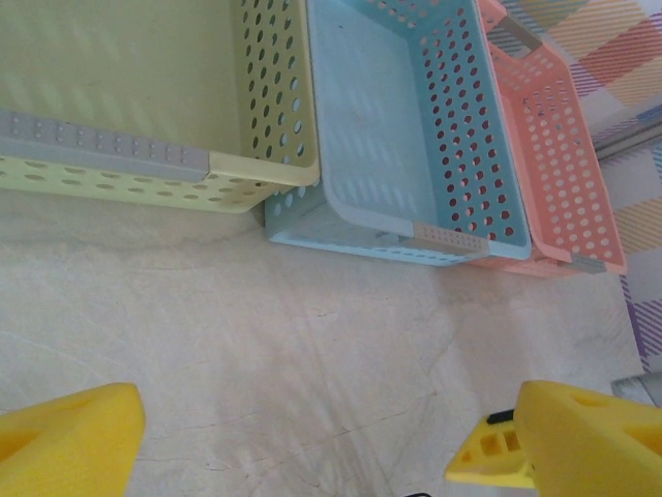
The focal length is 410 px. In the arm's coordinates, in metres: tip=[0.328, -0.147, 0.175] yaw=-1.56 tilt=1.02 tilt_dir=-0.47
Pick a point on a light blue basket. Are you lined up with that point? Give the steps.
Light blue basket: pixel (419, 186)
Going straight down, the gripper lands at: (143, 415)
Offset right in the picture ~ 0.218 m
Offset up in the picture ~ 0.209 m
Picture right, in the arm's axes = (cos(yaw), sin(yaw)) = (cos(-1.56), sin(-1.56)) = (0.011, -1.000)
Picture up, in the arm's axes = (-sin(yaw), cos(yaw)) = (1.000, 0.011)
Move = offset right * picture right + offset up * picture up = 0.218 * (0.011, -1.000) + 0.209 * (1.000, 0.011) = (0.211, -0.216) m
Target = tip + move = (0.328, -0.147) + (0.211, -0.216) = (0.539, -0.363) m
Length of the move = sqrt(0.211**2 + (-0.216)**2) = 0.302 m
Lined up (within 0.02 m)? 0.302 >= 0.02, so no
